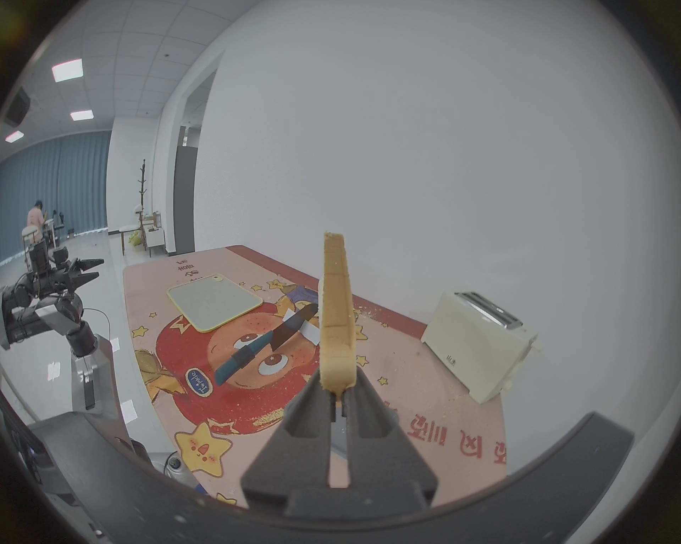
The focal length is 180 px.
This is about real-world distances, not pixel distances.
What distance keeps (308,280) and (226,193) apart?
799 mm

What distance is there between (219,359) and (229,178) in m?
1.03

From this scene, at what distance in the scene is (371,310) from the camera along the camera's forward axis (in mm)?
562

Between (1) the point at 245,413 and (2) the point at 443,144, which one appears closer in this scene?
(1) the point at 245,413

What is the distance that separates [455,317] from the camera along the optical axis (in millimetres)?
360

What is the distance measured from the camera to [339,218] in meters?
0.61

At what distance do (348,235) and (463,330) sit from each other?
1.425 ft

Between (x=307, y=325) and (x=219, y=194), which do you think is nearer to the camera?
(x=307, y=325)

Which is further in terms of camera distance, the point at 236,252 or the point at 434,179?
the point at 236,252

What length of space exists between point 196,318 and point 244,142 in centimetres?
90.0

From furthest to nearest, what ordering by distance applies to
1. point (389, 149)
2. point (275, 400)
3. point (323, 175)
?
point (323, 175) > point (389, 149) > point (275, 400)

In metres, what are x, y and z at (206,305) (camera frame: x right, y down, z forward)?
(-0.352, 0.090, 0.416)

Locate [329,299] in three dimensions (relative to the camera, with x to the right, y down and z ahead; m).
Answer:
(-0.005, 0.012, 0.078)

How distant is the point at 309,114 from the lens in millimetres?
561

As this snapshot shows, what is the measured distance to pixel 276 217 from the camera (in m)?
0.77

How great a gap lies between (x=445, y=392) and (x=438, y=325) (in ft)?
0.51

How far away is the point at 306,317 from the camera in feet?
1.36

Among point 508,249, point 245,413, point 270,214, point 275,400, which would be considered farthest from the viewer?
point 270,214

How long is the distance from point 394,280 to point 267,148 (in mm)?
784

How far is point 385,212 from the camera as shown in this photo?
20.80 inches

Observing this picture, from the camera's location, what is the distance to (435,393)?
29.7 centimetres

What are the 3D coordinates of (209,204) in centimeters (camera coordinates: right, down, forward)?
(-93.0, -47.9, 109.5)

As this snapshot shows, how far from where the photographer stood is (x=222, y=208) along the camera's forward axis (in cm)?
100.2
